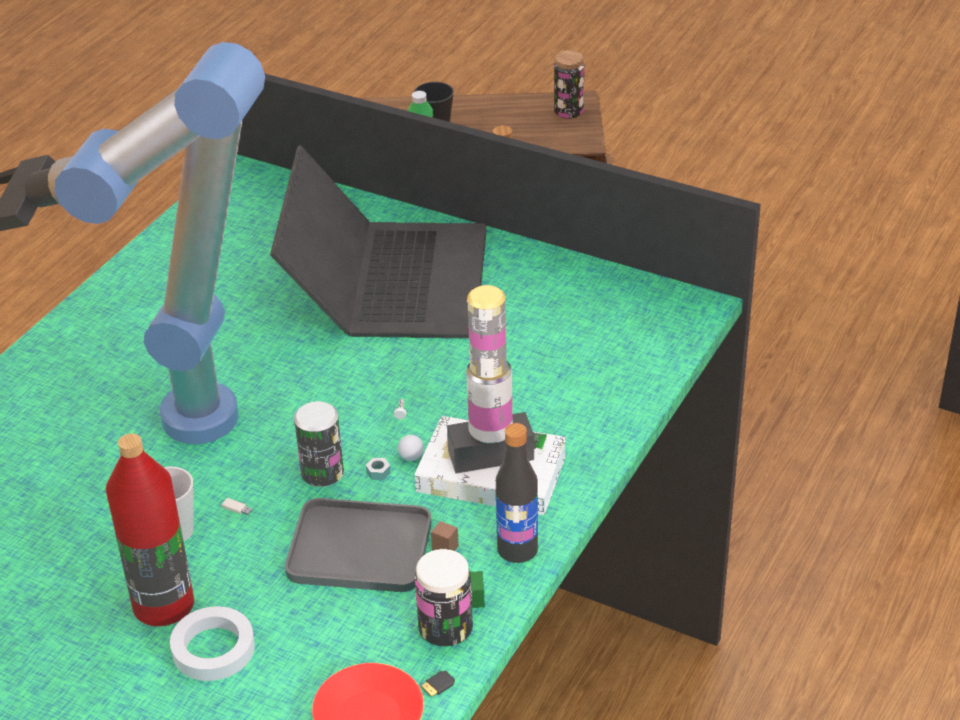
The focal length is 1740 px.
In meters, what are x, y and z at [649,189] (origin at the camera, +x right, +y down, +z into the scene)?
(0.286, -0.288, 2.943)

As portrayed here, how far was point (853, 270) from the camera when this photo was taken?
14.799 ft

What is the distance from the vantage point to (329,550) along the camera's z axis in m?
2.55

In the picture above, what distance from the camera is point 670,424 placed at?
3.24 metres

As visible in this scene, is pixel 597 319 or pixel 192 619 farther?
pixel 597 319

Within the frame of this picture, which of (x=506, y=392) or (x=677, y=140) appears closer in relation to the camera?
(x=506, y=392)

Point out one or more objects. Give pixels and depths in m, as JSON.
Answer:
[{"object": "jar", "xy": [443, 598], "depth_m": 2.334}, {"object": "ball", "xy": [410, 447], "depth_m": 2.668}]

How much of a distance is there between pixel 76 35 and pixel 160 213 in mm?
1091

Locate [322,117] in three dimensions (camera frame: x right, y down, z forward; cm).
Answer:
(-29.0, -44.7, 321.1)

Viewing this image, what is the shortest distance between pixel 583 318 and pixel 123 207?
2.23 m

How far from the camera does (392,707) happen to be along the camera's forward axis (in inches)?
91.27

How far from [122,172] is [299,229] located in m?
0.58

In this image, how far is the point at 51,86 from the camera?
533.7 cm

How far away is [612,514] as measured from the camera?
3.47 m

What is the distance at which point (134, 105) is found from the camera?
5.24m

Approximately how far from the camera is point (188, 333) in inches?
102.18

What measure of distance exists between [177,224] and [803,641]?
1.70m

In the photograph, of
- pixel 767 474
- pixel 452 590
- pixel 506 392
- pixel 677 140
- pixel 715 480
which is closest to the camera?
pixel 452 590
